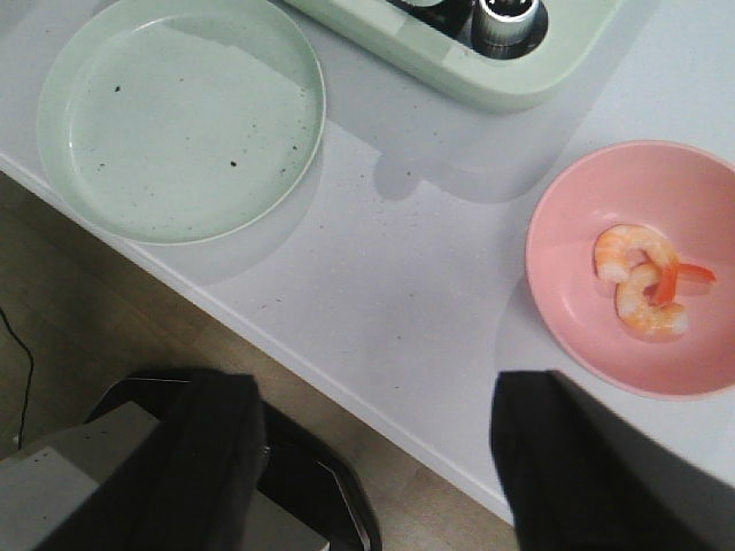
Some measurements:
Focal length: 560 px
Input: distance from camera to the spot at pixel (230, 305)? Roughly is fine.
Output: I'd say 35 cm.
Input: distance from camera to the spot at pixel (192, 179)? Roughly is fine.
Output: I'd say 36 cm.
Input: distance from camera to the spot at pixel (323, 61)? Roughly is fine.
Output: I'd say 39 cm.
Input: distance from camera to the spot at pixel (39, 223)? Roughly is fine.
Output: I'd say 122 cm.
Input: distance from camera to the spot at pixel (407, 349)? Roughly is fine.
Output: I'd say 34 cm.
